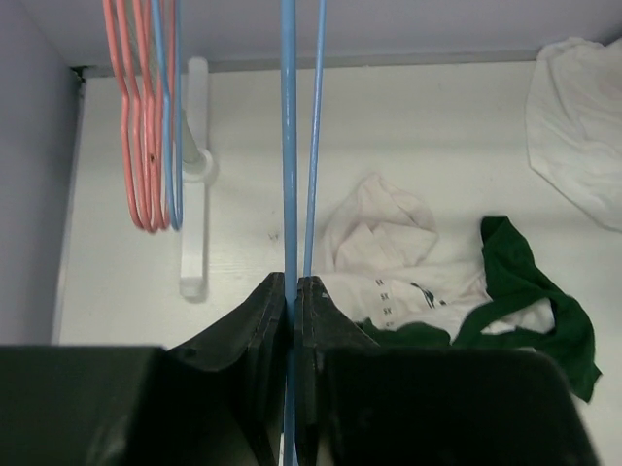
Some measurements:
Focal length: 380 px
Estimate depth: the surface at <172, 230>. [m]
0.541
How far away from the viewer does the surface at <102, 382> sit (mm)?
33
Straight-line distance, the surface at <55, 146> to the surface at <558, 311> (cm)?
72.5
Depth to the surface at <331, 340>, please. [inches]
3.2
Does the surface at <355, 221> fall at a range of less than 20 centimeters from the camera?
nope
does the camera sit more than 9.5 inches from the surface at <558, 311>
yep
